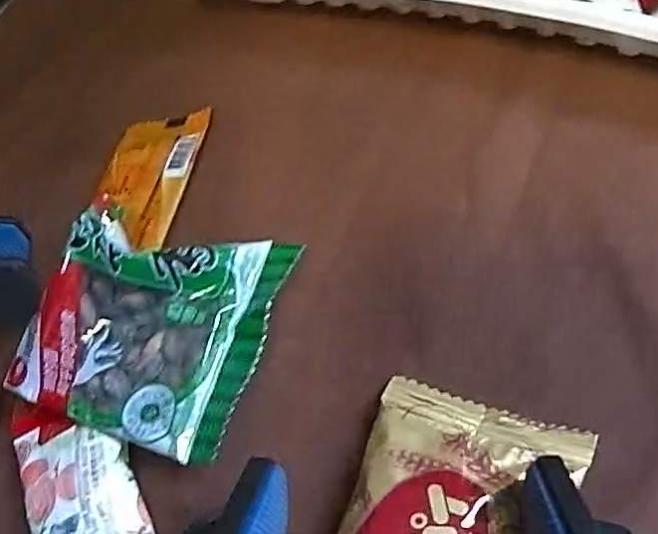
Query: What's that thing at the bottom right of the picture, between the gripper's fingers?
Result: a gold packet with red on it
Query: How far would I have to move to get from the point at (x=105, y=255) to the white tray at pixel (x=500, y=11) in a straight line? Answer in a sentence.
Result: The distance separating the point at (x=105, y=255) and the white tray at pixel (x=500, y=11) is roughly 5.5 in.
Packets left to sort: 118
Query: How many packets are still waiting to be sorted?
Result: 118 packets
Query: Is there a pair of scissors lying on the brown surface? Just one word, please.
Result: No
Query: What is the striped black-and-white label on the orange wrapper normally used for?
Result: scanning at a checkout
